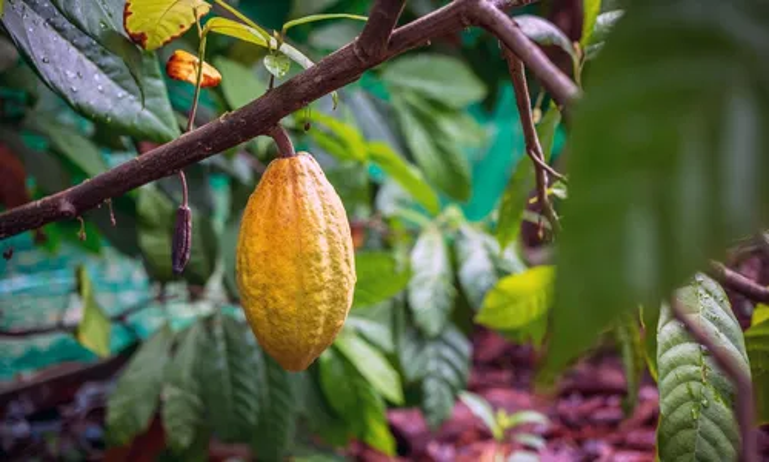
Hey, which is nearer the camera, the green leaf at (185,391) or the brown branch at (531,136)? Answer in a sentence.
Of the two, the green leaf at (185,391) and the brown branch at (531,136), the one nearest the camera is the brown branch.
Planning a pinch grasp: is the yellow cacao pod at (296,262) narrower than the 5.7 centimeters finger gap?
No
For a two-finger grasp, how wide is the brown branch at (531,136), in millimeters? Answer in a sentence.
The real-world width of the brown branch at (531,136) is close to 9 millimeters.
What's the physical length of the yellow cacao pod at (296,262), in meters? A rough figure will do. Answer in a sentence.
Lengthwise, the yellow cacao pod at (296,262) comes in at around 0.16 meters.
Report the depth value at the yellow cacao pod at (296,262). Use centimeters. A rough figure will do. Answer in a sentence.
Relative to the camera, the yellow cacao pod at (296,262) sits at a depth of 81 centimeters.
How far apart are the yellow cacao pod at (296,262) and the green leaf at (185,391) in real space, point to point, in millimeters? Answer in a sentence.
A straight line from the yellow cacao pod at (296,262) to the green leaf at (185,391) would be 804 millimeters long.
